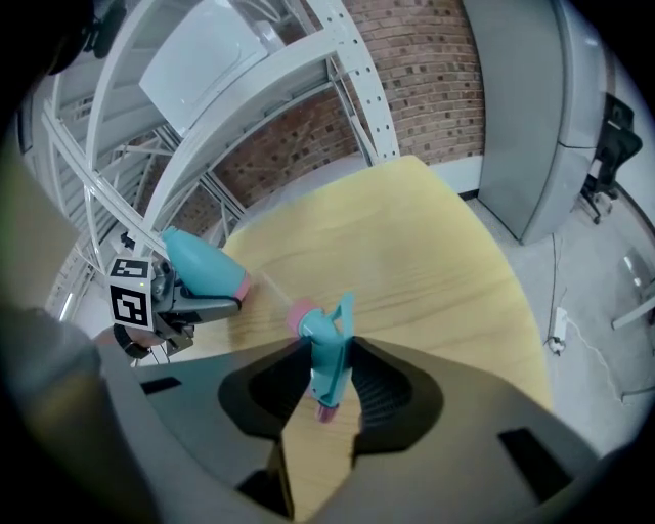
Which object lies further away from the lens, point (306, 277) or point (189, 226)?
Point (189, 226)
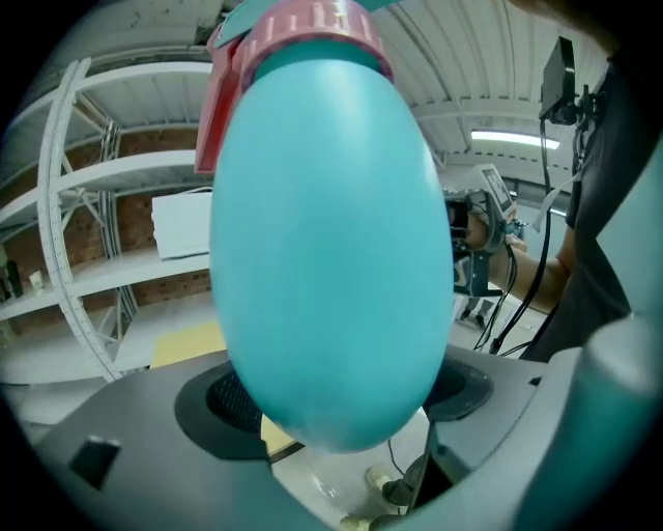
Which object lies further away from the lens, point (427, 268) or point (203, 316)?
Point (203, 316)
